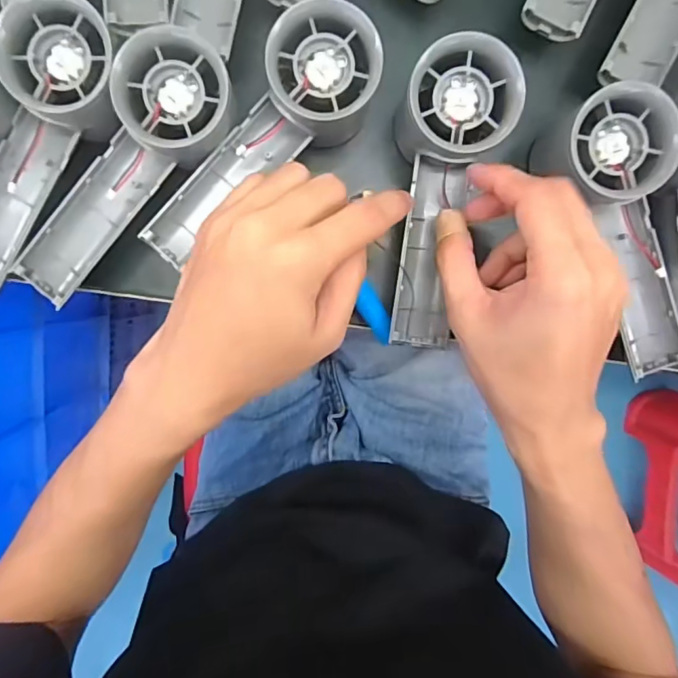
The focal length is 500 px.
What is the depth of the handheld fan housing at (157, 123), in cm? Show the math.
Endpoints: (221, 58), (13, 273)
Actual size ≈ 16.1 cm
Size in pixels = √((221 - 13)² + (273 - 58)²) = 299 px
Distance from the camera = focal length · actual size / size in pixels = 500 · 16.1 / 299 = 26.9 cm
